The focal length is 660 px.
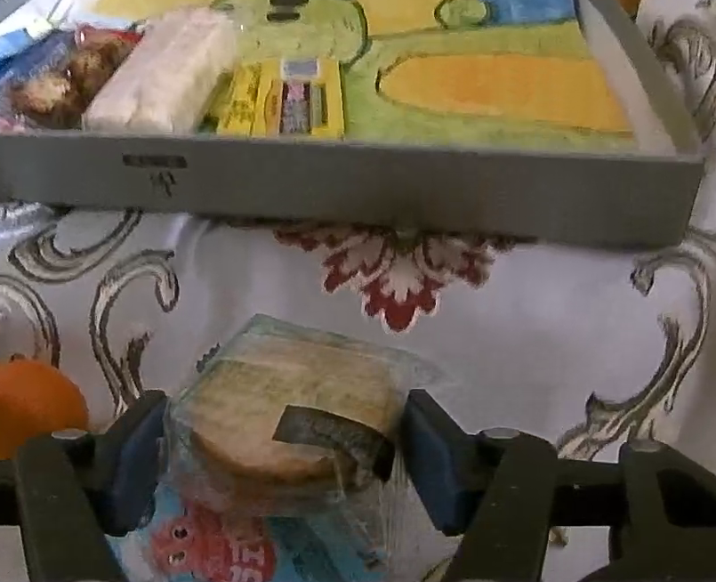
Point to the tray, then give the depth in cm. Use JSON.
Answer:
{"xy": [278, 184], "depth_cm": 21.2}

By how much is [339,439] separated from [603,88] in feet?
0.799

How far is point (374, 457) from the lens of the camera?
0.414ft

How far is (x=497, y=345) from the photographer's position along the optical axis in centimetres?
19.6

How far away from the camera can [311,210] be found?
21.9 cm

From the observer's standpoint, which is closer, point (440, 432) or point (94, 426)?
point (440, 432)

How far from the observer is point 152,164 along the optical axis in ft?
0.693

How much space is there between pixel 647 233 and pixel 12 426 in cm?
20.7

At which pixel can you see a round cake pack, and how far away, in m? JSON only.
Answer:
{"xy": [292, 424], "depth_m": 0.128}

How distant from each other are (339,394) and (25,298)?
13.1cm

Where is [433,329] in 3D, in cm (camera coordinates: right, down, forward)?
(2.3, 1.2, 20.0)

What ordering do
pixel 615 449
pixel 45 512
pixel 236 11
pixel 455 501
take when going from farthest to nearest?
1. pixel 236 11
2. pixel 615 449
3. pixel 455 501
4. pixel 45 512

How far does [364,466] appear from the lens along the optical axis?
0.125 metres

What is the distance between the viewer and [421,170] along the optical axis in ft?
0.657

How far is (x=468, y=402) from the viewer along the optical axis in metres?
0.190

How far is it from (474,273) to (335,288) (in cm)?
4.4

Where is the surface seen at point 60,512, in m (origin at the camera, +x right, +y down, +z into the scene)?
(-0.034, 0.026, 0.069)

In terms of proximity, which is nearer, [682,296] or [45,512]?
[45,512]

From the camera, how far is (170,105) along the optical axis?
22.7 cm
